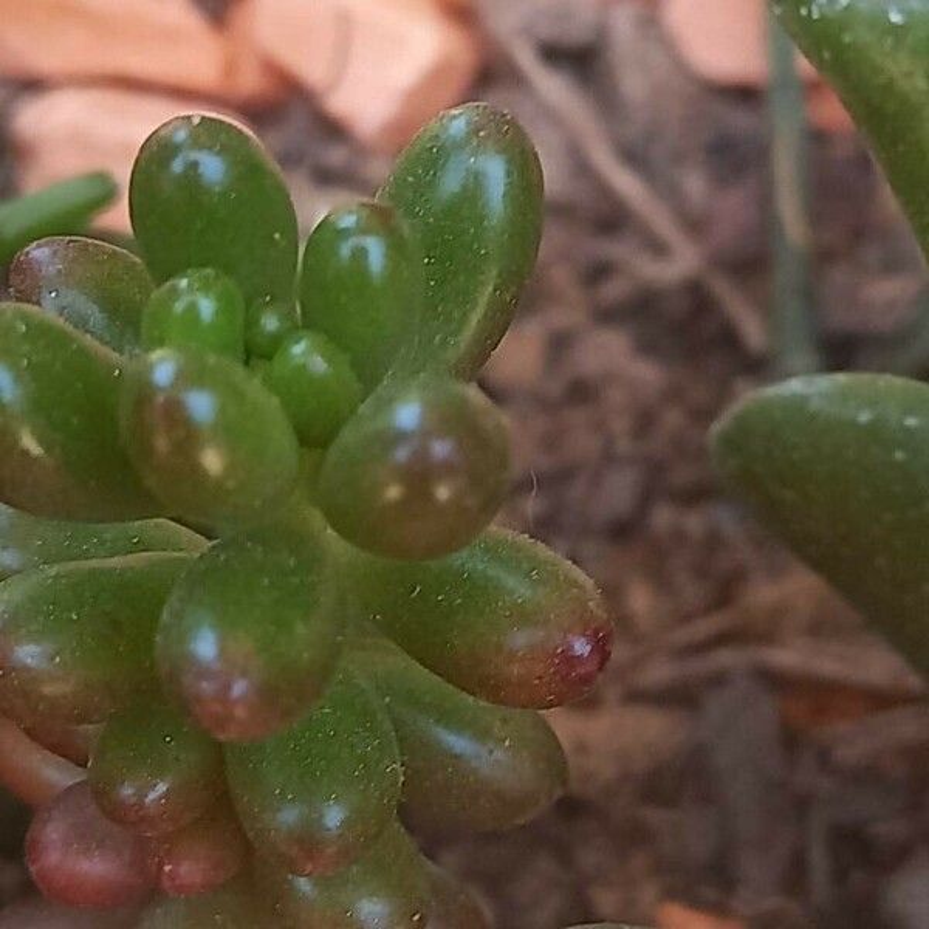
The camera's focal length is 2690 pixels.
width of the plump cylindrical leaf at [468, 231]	0.9 centimeters
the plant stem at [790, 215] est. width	0.3 centimeters
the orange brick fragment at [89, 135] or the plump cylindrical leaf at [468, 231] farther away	The orange brick fragment
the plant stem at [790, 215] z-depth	21.1 centimeters
